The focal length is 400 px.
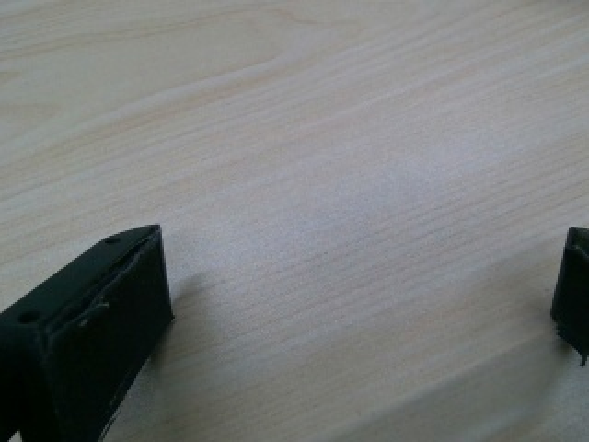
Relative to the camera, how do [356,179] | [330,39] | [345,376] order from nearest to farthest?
[345,376], [356,179], [330,39]

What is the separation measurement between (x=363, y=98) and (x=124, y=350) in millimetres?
98

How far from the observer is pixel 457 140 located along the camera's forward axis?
118mm

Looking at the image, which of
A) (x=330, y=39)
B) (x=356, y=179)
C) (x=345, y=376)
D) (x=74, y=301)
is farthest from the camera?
(x=330, y=39)

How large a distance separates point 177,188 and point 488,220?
0.090 metres

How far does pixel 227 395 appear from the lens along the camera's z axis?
3.81 inches

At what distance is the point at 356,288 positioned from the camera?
0.104 m

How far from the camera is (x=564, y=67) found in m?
0.125

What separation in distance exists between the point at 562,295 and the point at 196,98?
0.117 m

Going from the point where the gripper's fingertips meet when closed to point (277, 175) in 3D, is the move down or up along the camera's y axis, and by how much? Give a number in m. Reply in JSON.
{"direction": "up", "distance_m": 0.020}

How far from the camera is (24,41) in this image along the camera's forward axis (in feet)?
0.493

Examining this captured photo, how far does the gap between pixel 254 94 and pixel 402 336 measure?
3.41 inches

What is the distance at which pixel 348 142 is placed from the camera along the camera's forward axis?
122mm

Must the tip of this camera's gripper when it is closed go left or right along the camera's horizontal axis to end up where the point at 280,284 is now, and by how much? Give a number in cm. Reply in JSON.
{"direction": "left", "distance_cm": 2.2}

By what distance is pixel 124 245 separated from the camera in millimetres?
81

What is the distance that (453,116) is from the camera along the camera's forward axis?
121 millimetres

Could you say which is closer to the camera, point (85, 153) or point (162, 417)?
point (162, 417)

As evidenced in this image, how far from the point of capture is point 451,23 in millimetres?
138

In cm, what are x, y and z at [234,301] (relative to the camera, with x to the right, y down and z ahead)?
(-1.5, 2.1, 10.5)

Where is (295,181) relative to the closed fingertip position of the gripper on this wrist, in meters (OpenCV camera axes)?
(-0.018, -0.018, 0.006)

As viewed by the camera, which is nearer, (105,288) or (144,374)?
(105,288)

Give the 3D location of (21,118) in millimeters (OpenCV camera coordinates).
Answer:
(-89, -33, 135)

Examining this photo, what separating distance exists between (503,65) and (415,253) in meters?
0.074

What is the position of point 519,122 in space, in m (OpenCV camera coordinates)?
(0.069, -0.030, 0.117)

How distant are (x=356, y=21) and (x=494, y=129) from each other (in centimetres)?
6.3

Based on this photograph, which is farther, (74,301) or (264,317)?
(264,317)

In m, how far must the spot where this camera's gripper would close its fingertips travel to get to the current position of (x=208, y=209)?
0.044
